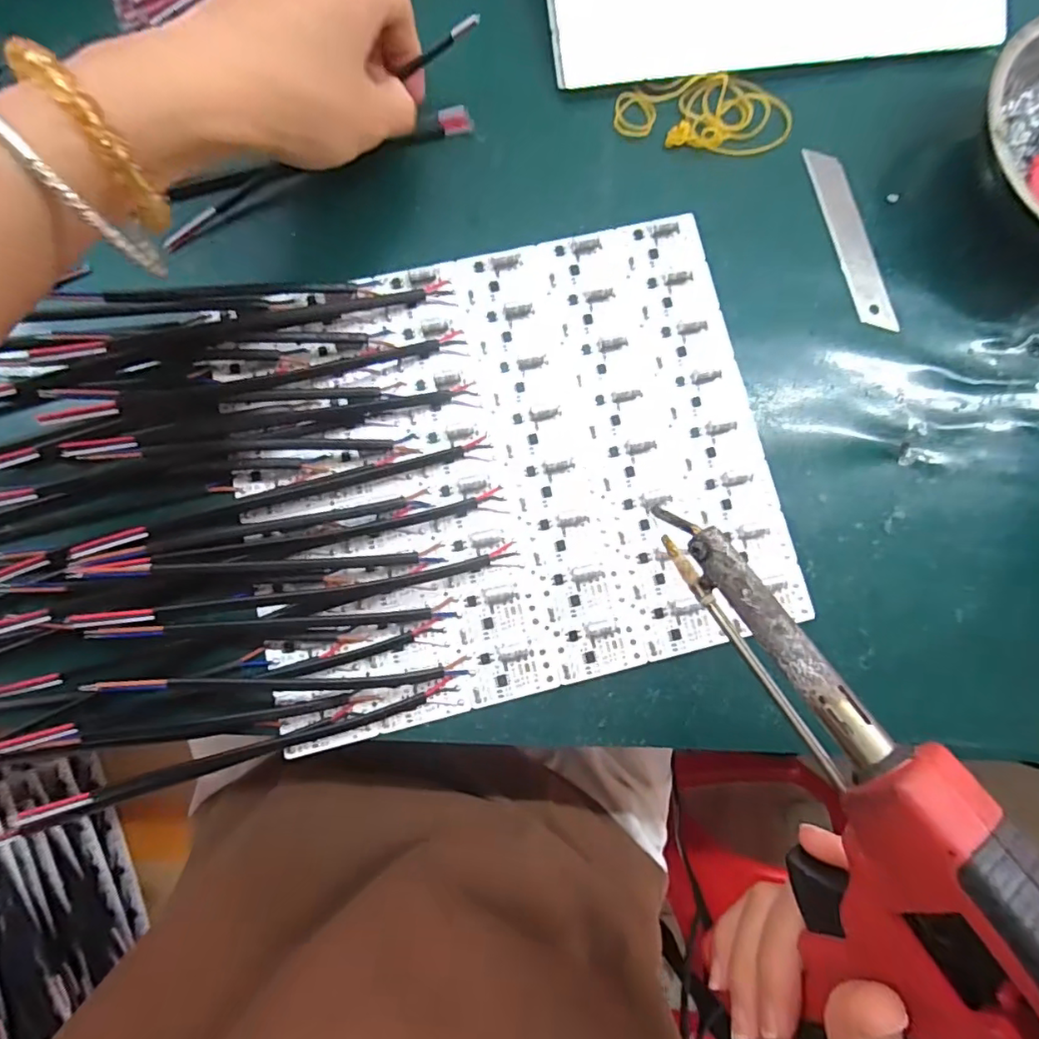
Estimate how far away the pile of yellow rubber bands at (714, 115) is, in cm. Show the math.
Endpoints: (615, 101), (793, 124)
True size ≈ 9.0 cm
Size in the image = √((793 − 615)² + (124 − 101)²) = 179 px
Focal length ≈ 550 px
Depth = focal length × true size ÷ size in the image = 550 × 9.0 ÷ 179 = 27.7 cm
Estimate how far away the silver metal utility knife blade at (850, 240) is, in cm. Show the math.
Endpoints: (819, 152), (881, 329)
True size ≈ 9.5 cm
Size in the image = √((881 − 819)² + (329 − 152)²) = 188 px
Depth = focal length × true size ÷ size in the image = 550 × 9.5 ÷ 188 = 27.8 cm
